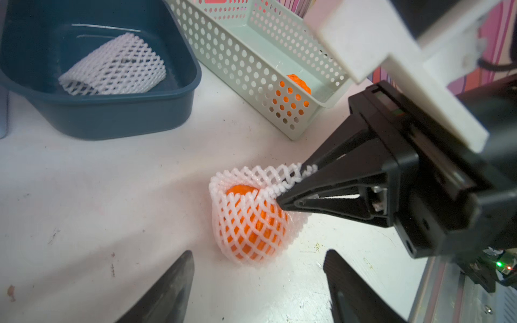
Operator: Fingertips: closer than 2.9 centimeters to the small orange near x=253, y=224? Reply YES or NO.
Robot: NO
